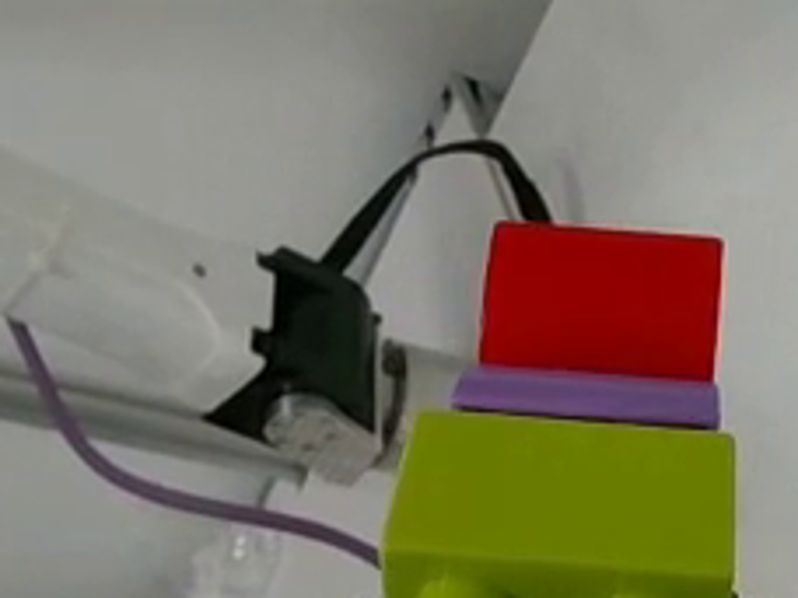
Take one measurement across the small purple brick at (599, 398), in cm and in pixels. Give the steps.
Actual size ≈ 3.0 cm
Endpoints: (461, 388), (719, 407)
Size in the image = √((719 − 461)² + (407 − 388)²) = 259 px
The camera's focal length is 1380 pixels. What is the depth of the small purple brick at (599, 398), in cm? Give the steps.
Distance from the camera = focal length × actual size / size in the image = 1380 × 3.0 / 259 = 16.0 cm
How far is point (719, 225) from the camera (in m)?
0.595
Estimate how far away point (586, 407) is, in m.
0.156
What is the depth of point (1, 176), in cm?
53.1
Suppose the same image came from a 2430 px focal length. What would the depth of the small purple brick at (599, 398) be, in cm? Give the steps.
Distance from the camera = focal length × actual size / size in the image = 2430 × 3.0 / 259 = 28.1 cm
